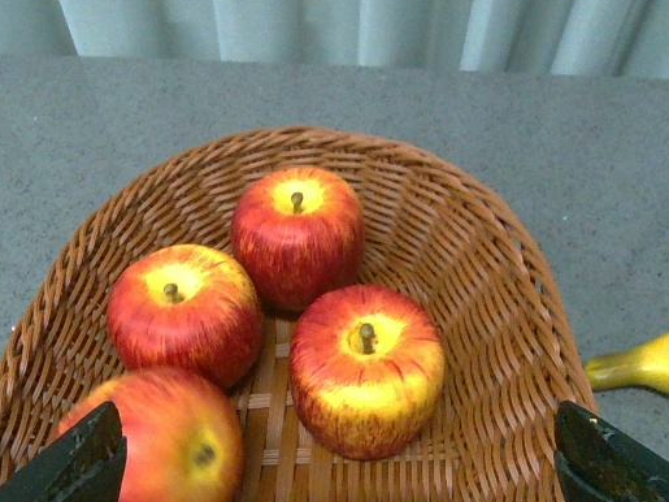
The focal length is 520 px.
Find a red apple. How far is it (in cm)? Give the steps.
Pixel: (185, 308)
Endpoints: (110, 295), (262, 328)
Size in the image = sqrt((262 - 110)^2 + (328 - 295)^2) = 156 px
Physical size: about 7.2 cm
Distance = focal length * physical size / size in the image = 520 * 7.2 / 156 = 24.0 cm
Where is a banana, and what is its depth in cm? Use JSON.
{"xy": [661, 364], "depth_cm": 25.6}
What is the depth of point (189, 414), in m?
0.199
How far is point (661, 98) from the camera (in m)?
0.446
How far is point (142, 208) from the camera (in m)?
0.302
